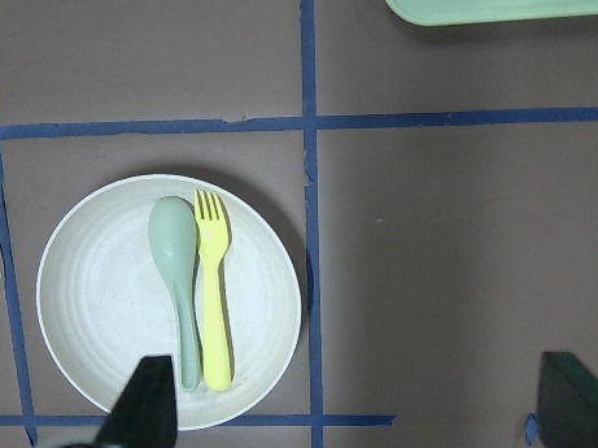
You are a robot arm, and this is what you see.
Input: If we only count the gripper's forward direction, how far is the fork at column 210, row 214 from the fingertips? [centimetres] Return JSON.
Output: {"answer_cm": 28.7}
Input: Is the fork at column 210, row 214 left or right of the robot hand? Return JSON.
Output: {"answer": "left"}
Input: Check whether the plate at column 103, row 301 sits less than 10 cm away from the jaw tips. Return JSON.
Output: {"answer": false}
